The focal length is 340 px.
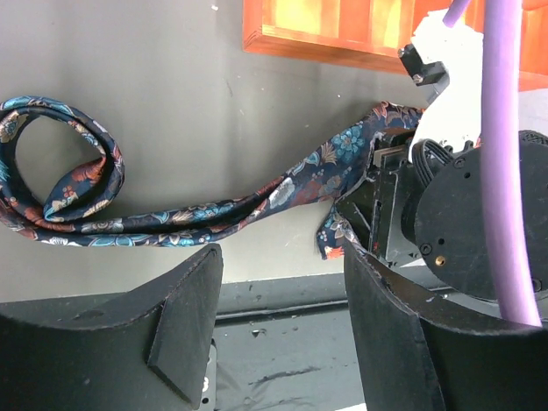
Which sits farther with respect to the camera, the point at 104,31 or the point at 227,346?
the point at 227,346

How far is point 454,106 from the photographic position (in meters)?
0.192

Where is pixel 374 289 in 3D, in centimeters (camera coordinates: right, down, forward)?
(2.9, 2.4, 9.7)

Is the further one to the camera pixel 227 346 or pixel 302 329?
pixel 302 329

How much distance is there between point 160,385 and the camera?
78 millimetres

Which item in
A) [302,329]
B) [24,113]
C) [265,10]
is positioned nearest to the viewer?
[24,113]

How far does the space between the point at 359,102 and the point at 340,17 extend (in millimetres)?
76

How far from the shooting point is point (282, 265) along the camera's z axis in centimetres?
32.4

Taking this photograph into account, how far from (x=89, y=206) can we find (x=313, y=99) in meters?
0.202

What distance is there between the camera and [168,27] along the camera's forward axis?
0.846 ft

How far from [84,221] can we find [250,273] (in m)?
0.142

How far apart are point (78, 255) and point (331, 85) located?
0.839 ft

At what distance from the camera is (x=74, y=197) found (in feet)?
0.740

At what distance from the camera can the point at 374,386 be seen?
9.8 cm

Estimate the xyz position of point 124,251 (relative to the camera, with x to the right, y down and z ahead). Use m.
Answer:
(-0.118, 0.037, 0.272)

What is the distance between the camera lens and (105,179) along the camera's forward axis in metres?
0.231

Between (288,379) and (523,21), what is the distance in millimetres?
470

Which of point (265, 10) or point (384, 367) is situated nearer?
point (384, 367)

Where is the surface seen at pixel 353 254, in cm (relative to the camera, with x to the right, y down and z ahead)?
(3.0, 1.9, 13.0)

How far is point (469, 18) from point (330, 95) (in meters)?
0.185

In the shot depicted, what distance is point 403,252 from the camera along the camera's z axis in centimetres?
23.0

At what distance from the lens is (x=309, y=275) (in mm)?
340

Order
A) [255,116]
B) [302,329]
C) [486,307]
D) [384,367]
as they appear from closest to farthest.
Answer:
[384,367] → [255,116] → [302,329] → [486,307]
